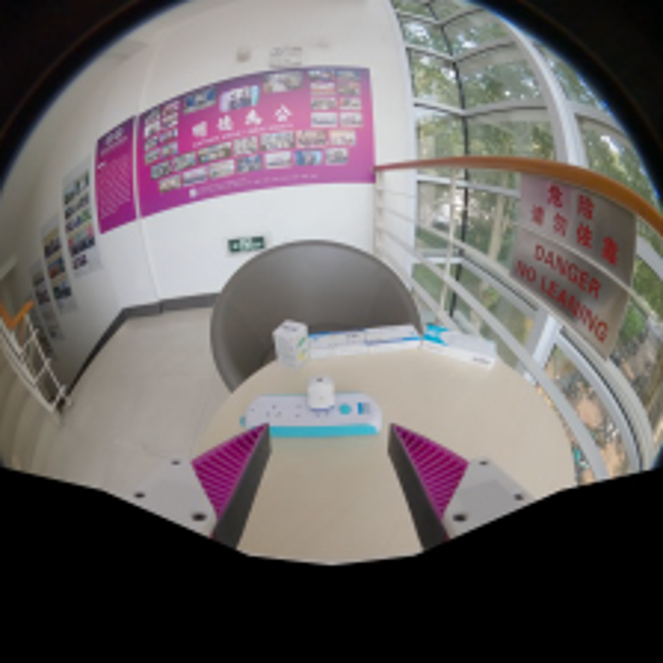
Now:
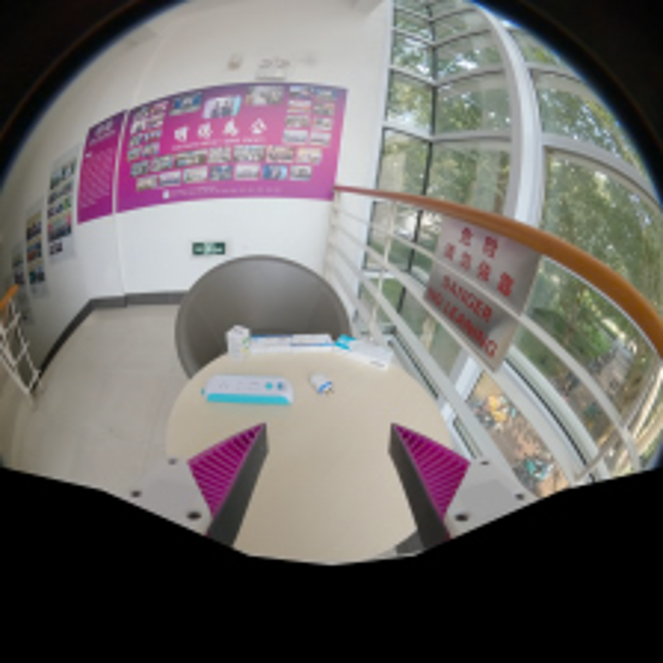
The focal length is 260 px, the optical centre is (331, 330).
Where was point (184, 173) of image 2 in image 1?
[210, 168]
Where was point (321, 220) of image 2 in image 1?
[365, 204]
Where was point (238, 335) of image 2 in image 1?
[289, 334]
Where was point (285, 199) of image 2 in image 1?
[324, 185]
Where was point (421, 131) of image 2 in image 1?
[452, 106]
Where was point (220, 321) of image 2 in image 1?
[264, 318]
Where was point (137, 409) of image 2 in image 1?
[175, 423]
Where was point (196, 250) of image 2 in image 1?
[233, 247]
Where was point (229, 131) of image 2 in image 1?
[252, 121]
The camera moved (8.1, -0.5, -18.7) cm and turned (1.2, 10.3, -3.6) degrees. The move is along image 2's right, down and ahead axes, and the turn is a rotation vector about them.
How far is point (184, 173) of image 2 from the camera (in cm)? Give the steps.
Match in image 1: (210, 168)
Lens distortion: too large to triangulate
Depth ≈ 171.5 cm
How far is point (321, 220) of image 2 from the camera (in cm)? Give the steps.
Match in image 1: (365, 204)
Lens distortion: too large to triangulate
Depth ≈ 226.6 cm
